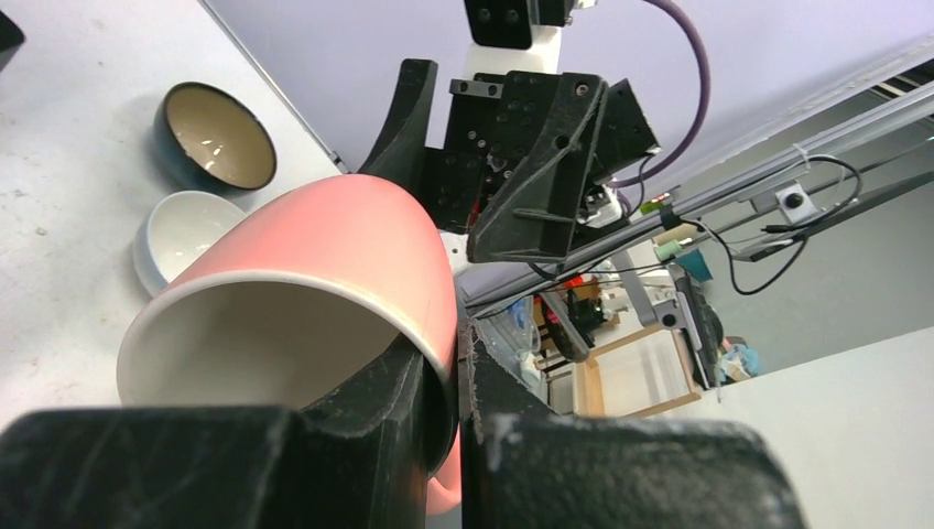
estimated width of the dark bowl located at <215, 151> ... 12.3 cm
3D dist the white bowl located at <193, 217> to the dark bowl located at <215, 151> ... 11.8 cm
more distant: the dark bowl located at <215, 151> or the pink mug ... The dark bowl
